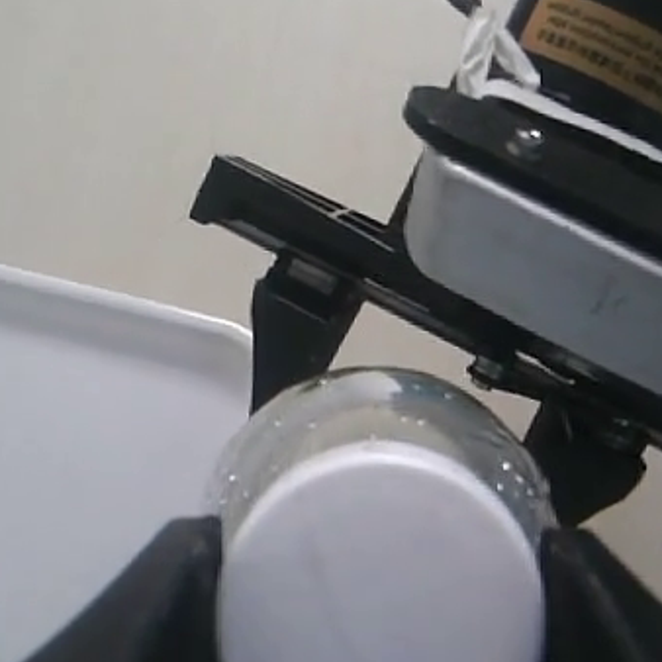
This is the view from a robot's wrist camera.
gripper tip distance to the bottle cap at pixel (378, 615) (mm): 21
